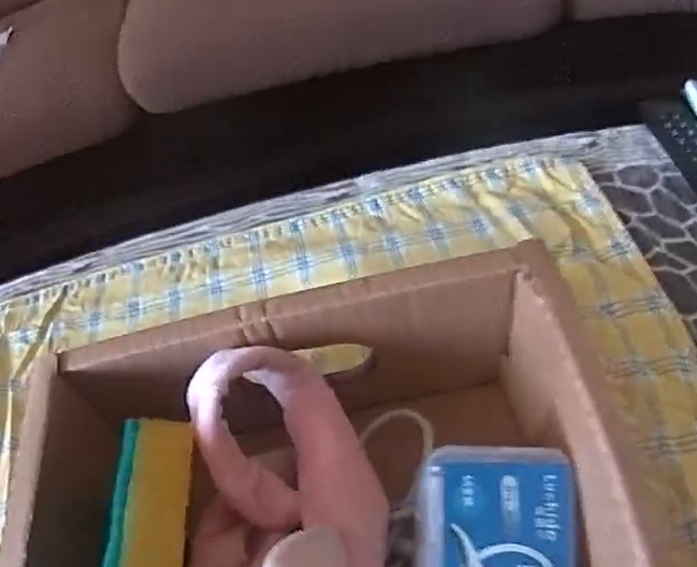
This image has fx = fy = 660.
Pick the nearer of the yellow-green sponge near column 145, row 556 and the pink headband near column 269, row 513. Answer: I'd say the yellow-green sponge.
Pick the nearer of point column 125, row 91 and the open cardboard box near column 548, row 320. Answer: I'd say the open cardboard box near column 548, row 320.
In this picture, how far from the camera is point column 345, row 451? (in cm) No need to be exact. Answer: Point column 345, row 451 sits about 27 centimetres away.
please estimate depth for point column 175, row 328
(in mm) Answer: About 283 millimetres from the camera.
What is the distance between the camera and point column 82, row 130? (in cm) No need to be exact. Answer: Maybe 89 centimetres.
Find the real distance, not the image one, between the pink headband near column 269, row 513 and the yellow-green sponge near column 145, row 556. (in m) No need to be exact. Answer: Somewhere around 0.06 metres.
